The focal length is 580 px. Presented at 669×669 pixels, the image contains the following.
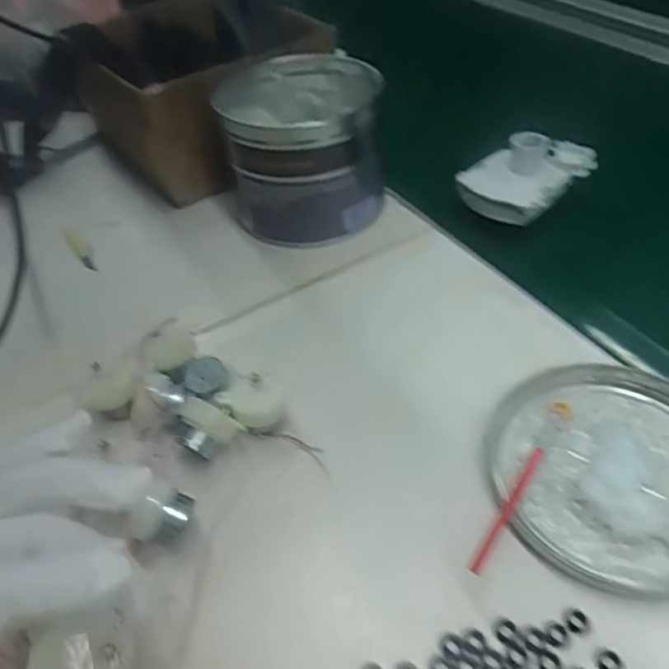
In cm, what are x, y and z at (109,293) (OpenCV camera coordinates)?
(-17.6, -3.2, 45.2)

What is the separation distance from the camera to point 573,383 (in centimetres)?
34.3

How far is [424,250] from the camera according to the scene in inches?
17.53

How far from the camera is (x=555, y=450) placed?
12.61 inches

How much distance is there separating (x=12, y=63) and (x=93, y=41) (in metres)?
0.08

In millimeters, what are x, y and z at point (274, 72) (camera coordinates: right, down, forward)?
(-50, -220, 486)

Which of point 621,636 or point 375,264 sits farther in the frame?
point 375,264

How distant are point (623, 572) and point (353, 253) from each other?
281 millimetres

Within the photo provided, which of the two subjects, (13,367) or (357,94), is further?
(357,94)

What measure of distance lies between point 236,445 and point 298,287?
0.14m

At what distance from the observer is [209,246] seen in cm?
47.2

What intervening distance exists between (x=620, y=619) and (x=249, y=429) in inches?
8.00

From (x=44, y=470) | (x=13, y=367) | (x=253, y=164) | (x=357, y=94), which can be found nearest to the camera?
(x=44, y=470)

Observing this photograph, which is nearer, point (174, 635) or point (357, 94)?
point (174, 635)

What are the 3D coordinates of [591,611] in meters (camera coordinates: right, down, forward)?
(0.115, 0.125, 0.260)

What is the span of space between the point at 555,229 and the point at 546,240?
0.45 inches

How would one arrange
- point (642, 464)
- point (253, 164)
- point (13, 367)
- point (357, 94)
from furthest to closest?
point (357, 94) > point (253, 164) > point (13, 367) > point (642, 464)

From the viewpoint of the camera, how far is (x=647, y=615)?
257 millimetres

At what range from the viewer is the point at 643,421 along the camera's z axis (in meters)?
0.33

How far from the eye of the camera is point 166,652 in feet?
0.85

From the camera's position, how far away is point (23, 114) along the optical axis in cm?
64.8

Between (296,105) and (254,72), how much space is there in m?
0.04

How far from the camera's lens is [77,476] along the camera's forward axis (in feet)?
0.71
